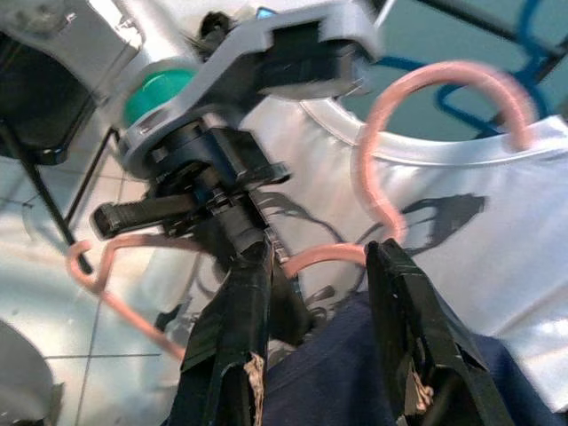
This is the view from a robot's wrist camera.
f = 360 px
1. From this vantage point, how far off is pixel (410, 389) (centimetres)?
around 6.8 cm
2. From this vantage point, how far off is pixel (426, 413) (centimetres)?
around 6.5 cm
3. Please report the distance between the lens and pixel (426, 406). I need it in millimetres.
around 65 mm
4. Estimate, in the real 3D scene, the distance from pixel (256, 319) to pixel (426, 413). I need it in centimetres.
around 3.6 cm
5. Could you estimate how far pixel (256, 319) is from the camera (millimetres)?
around 74 mm
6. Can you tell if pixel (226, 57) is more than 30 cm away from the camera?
no
